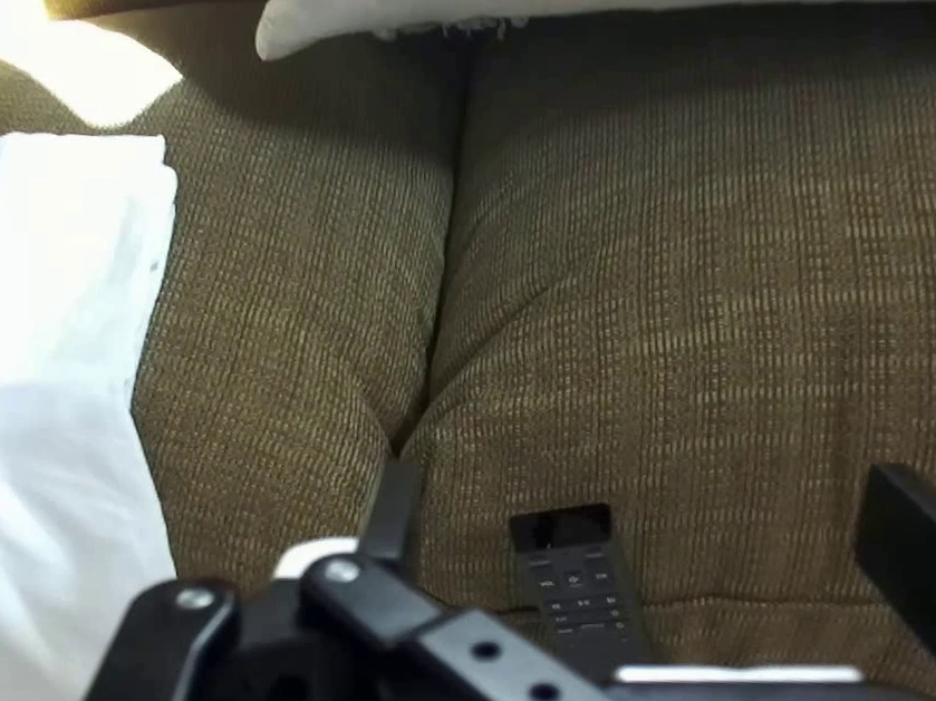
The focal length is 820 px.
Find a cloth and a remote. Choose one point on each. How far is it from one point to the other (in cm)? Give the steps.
Cloth: pixel (19, 422), depth ≈ 39.3 cm
Remote: pixel (582, 580), depth ≈ 35.8 cm
Offset in the image plane ≈ 27.4 cm
Depth offset = 39.3 − 35.8 = 3.5 cm
Total distance = √(offset in the image plane² + depth offset²) = √(27.4² + 3.5²) = 27.6 cm
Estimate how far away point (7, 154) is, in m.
0.423
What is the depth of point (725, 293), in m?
0.389
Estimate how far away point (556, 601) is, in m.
0.369
